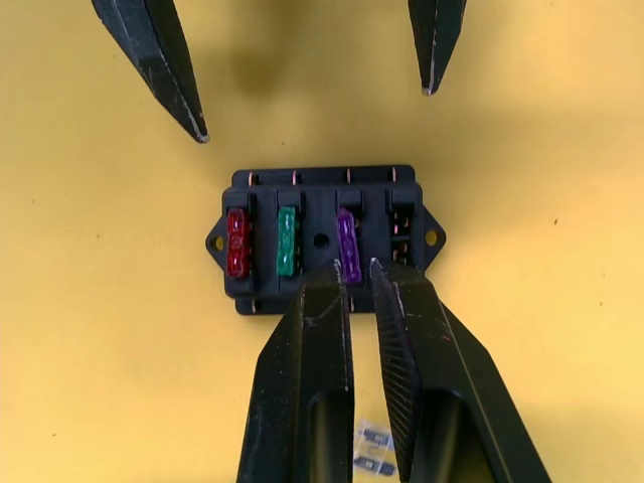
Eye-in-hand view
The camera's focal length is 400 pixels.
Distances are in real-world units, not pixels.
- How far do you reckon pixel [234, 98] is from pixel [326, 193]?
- About 0.053 meters
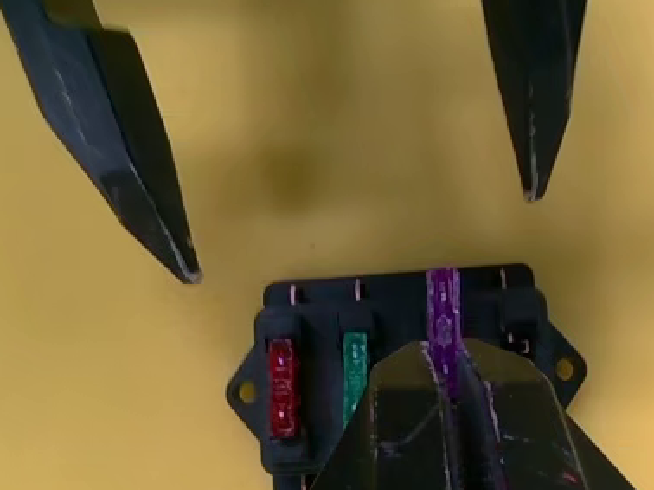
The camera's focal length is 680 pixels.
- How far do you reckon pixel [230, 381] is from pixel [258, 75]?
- About 0.080 meters
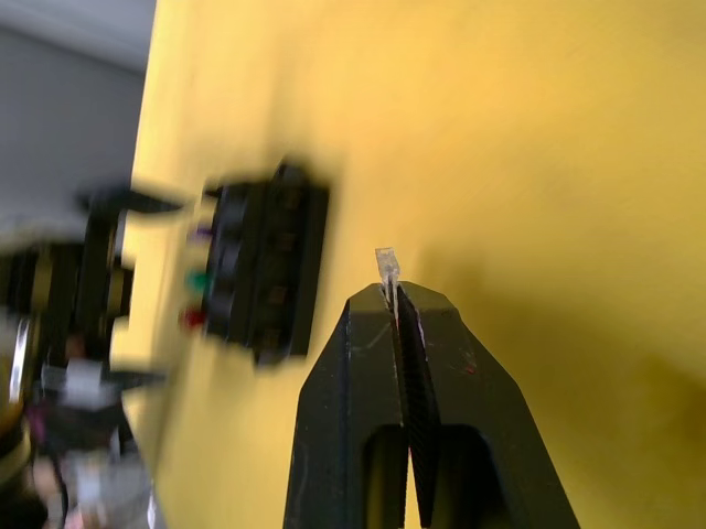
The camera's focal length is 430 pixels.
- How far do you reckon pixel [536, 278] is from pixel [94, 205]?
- About 0.199 meters
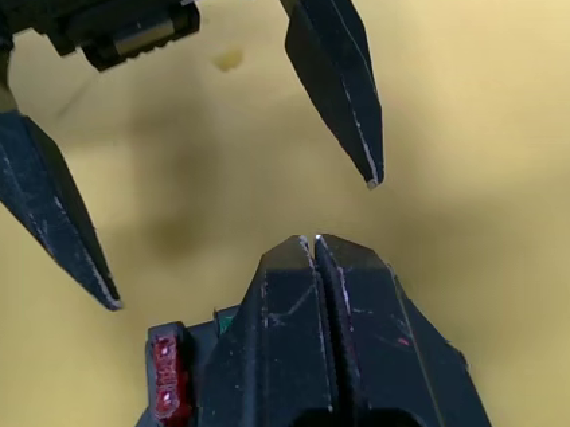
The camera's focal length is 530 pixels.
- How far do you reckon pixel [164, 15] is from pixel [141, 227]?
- About 0.066 meters
